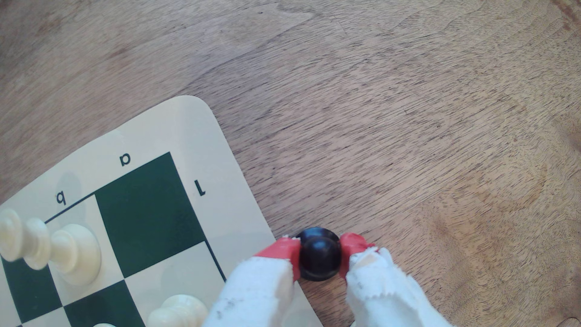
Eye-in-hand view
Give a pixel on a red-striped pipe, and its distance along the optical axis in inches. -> I don't see any red-striped pipe in this image.
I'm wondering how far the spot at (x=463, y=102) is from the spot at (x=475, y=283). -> Roughly 3.2 in in a straight line.
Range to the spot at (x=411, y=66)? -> It's 6.2 in away.
